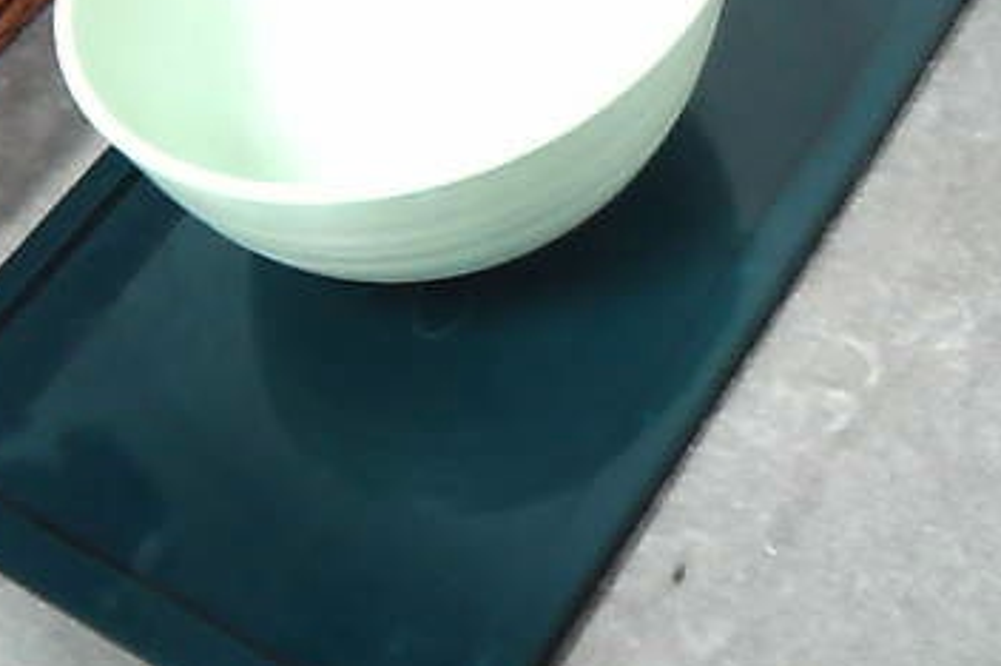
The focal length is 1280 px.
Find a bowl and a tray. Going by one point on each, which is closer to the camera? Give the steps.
Bowl: at (393, 55), depth ≈ 29.9 cm
Tray: at (342, 502), depth ≈ 25.8 cm
Compare the depths: 25.8 < 29.9
Closer to the camera: tray
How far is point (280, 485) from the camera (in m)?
0.262
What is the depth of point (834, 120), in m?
0.277
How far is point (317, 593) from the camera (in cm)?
24.9
